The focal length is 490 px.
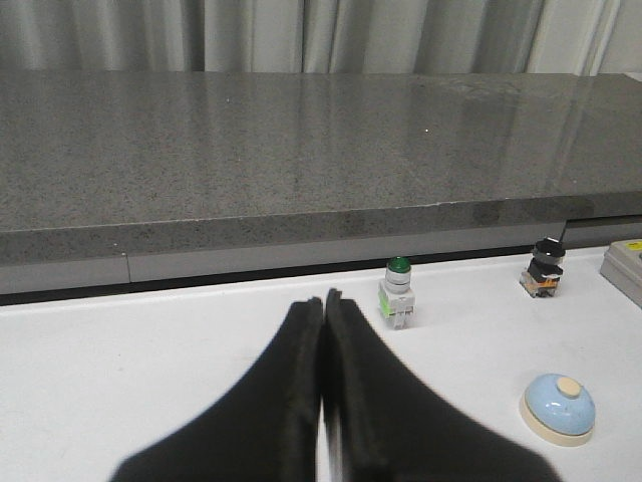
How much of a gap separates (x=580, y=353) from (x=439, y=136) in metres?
0.405

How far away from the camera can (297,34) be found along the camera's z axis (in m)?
1.072

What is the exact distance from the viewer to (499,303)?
0.596m

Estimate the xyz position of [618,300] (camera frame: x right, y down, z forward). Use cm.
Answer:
(36.4, 10.1, 60.8)

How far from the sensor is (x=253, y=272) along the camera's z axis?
619 mm

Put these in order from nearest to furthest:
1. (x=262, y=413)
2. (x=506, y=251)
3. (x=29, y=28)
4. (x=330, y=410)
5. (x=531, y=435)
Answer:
1. (x=262, y=413)
2. (x=330, y=410)
3. (x=531, y=435)
4. (x=506, y=251)
5. (x=29, y=28)

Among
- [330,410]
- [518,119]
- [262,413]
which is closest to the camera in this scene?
[262,413]

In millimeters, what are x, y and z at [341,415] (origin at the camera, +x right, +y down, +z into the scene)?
(3, 33, 82)

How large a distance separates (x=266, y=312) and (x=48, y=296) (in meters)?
0.254

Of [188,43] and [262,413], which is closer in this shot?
[262,413]

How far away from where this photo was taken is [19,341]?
1.661 ft

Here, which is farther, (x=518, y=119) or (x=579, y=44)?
(x=579, y=44)

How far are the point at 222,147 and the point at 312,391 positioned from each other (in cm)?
67.5

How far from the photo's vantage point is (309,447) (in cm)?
7.6

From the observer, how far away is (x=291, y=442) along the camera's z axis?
64 millimetres

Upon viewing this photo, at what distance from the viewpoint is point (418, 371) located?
50.2 centimetres

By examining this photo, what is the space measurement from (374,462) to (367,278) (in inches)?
22.69

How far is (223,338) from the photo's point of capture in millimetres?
526

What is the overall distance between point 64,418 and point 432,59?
1.125 metres

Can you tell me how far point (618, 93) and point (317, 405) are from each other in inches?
47.28

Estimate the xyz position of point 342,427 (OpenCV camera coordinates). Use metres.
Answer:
(0.003, 0.033, 0.079)

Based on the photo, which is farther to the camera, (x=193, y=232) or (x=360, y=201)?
(x=360, y=201)

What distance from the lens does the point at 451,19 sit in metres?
1.213
